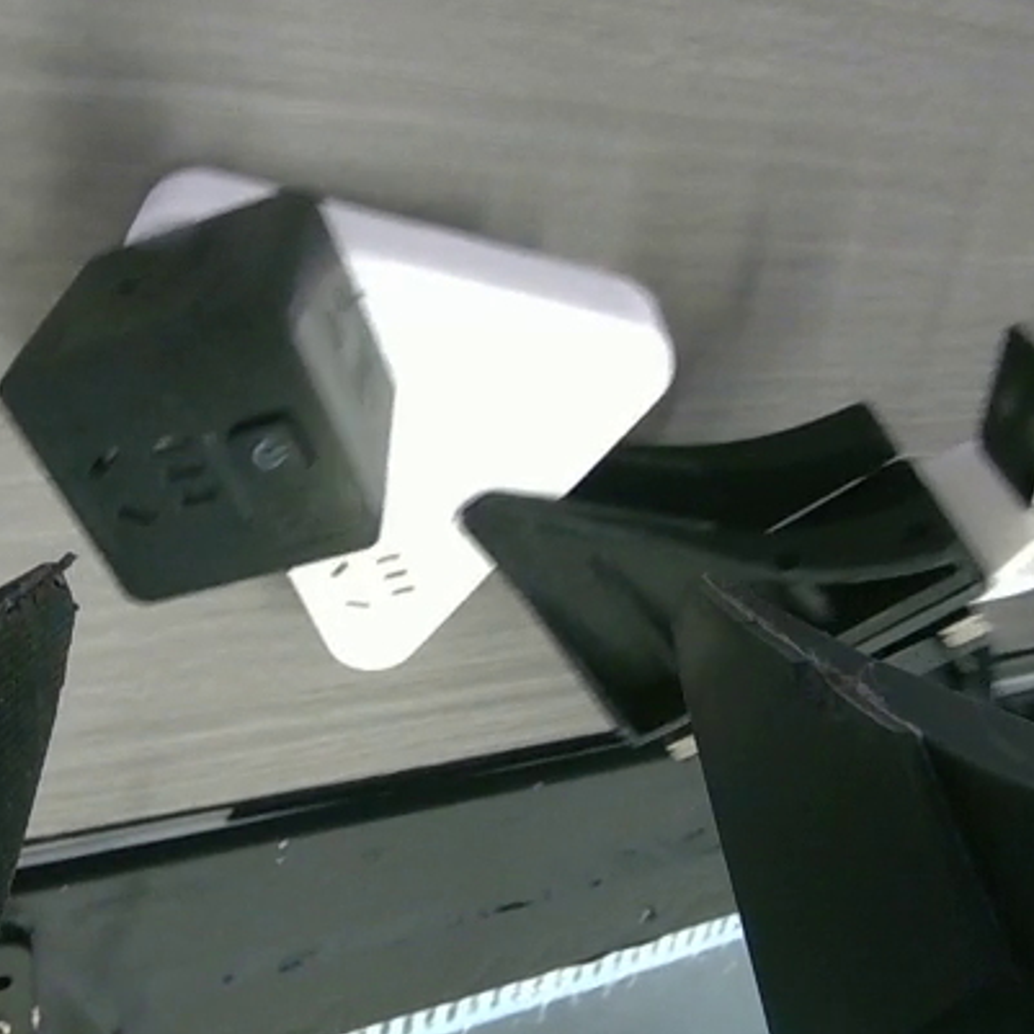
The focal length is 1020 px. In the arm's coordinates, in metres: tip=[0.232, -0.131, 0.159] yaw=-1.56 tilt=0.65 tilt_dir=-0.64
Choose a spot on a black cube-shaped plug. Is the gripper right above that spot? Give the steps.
Black cube-shaped plug: at (199, 393)
Where the gripper would land: (268, 468)
Gap right in the picture ≈ -0.011 m
Gap up in the picture ≈ 0.016 m
Picture right, in the arm's axes = (cos(yaw), sin(yaw)) = (cos(-1.56), sin(-1.56)) = (0.011, -1.000)
Picture up, in the arm's axes = (-sin(yaw), cos(yaw)) = (1.000, 0.011)
Move = gap right × picture right + gap up × picture up = -0.011 × (0.011, -1.000) + 0.016 × (1.000, 0.011) = (0.016, 0.011) m
Goal = tip + move = (0.232, -0.131) + (0.016, 0.011) = (0.248, -0.120) m
Length of the move = √(0.016² + 0.011²) = 0.019 m
Lined up (within 0.02 m)? 0.019 < 0.02, so yes
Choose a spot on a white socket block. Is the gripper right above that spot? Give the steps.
White socket block: at (524, 354)
Where the gripper would land: (268, 468)
Gap right in the picture ≈ 0.075 m
Gap up in the picture ≈ 0.006 m
Picture right, in the arm's axes = (cos(yaw), sin(yaw)) = (cos(-1.56), sin(-1.56)) = (0.011, -1.000)
Picture up, in the arm's axes = (-sin(yaw), cos(yaw)) = (1.000, 0.011)
Move = gap right × picture right + gap up × picture up = 0.075 × (0.011, -1.000) + 0.006 × (1.000, 0.011) = (0.007, -0.075) m
Goal = tip + move = (0.232, -0.131) + (0.007, -0.075) = (0.239, -0.206) m
Length of the move = √(0.007² + (-0.075)²) = 0.075 m
Lined up (within 0.02 m)? 0.075 ≥ 0.02, so no
